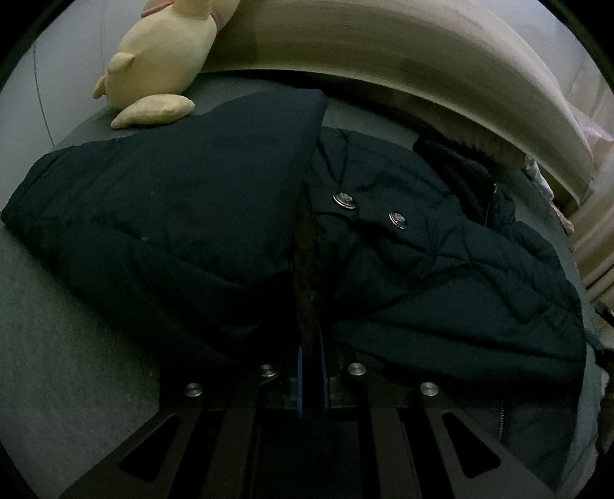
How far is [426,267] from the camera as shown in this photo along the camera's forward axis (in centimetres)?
12.9

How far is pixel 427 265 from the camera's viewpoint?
0.130m

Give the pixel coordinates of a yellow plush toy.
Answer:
[161,69]

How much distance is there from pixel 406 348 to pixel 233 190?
0.115 metres

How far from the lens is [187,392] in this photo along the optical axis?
66 millimetres

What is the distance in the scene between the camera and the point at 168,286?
3.00 inches

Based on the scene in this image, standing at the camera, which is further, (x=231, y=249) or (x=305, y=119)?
(x=305, y=119)

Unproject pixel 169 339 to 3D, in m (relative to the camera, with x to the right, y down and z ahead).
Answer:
(-0.056, 0.030, 0.082)

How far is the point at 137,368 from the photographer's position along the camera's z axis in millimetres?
100

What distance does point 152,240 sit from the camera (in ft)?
0.247

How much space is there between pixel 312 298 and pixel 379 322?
3.8cm

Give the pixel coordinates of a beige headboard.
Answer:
[403,57]

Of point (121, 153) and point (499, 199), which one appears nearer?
point (121, 153)

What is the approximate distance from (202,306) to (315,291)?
58mm

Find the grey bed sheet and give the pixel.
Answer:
(57, 326)

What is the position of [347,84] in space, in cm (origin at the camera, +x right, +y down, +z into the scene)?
(8.4, -35.6, 36.1)

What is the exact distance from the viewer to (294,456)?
88 mm

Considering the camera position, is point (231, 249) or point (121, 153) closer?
point (231, 249)

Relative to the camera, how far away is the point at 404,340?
0.373 feet

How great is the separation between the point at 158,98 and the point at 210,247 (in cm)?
26.7

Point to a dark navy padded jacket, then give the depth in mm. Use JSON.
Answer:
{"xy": [238, 200], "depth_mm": 92}
